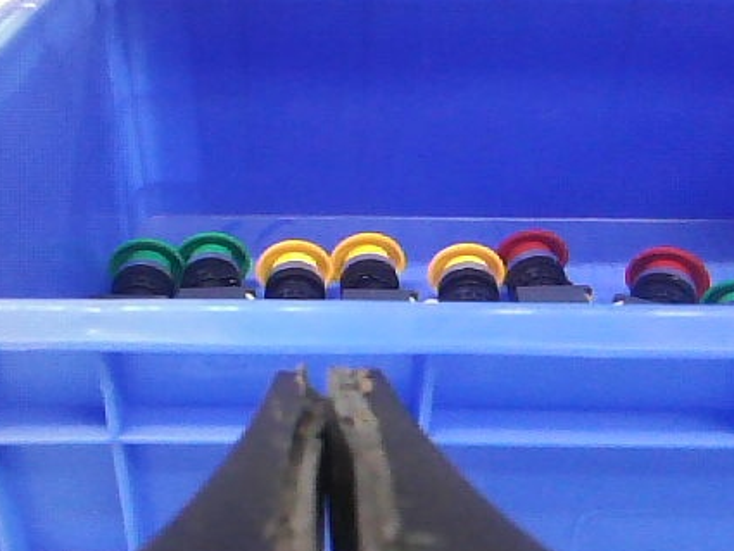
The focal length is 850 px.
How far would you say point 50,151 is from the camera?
337 mm

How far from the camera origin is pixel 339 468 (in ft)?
0.336

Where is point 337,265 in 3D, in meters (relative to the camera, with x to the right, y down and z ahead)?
(-0.015, -0.005, 0.420)

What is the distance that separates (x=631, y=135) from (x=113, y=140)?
28.1 cm

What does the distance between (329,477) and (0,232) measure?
8.68 inches

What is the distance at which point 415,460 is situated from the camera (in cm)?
8.8

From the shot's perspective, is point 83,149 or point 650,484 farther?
point 83,149

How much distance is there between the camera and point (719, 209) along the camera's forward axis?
50.9 cm

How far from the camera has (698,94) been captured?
1.529 feet

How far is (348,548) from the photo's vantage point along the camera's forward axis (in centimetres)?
9.7

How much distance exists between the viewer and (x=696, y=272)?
1.372 ft

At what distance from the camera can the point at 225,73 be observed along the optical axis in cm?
44.8

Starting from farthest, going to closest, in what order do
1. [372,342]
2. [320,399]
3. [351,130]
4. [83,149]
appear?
[351,130], [83,149], [372,342], [320,399]

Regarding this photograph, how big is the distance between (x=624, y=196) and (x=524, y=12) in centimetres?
12.9

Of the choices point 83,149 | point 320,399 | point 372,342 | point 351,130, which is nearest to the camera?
point 320,399

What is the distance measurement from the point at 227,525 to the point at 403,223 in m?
0.426

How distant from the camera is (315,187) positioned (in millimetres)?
489

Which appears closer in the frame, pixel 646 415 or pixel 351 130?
pixel 646 415

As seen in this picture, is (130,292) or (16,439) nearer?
(16,439)

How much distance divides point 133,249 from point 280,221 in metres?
0.107

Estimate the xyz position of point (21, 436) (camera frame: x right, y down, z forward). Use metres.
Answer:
(-0.073, 0.034, 0.179)

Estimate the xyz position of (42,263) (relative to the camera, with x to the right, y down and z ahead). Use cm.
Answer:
(-12.7, -0.5, 32.8)

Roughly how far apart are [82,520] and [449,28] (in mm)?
320
